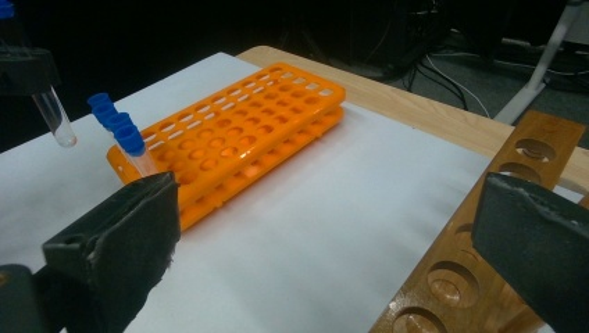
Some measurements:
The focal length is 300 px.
The 3D distance between the orange rack at (232, 135) and the blue cap at (128, 135) comes to 11 centimetres.
